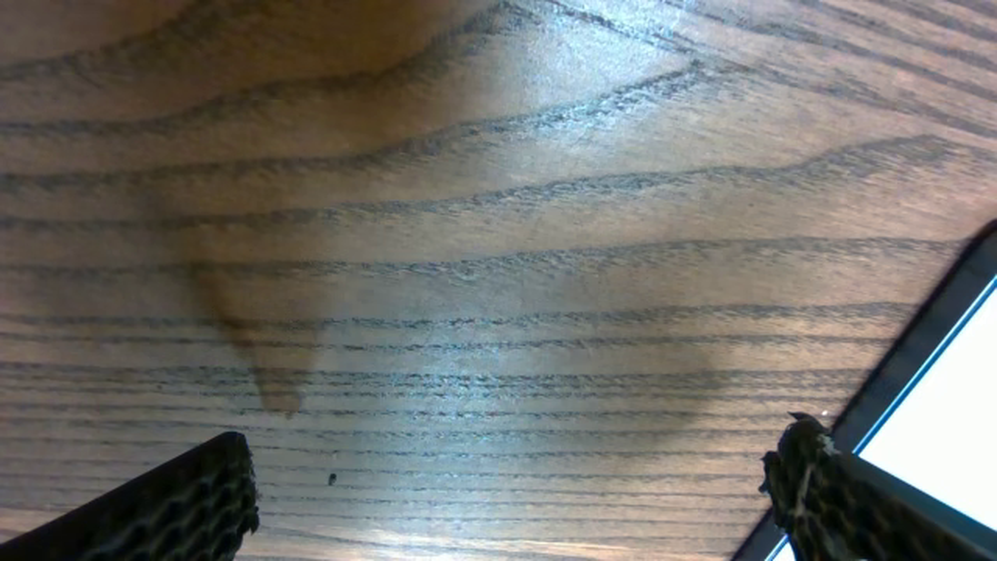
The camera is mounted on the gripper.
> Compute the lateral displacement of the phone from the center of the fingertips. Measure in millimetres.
104 mm right
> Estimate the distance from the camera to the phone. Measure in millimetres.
125 mm
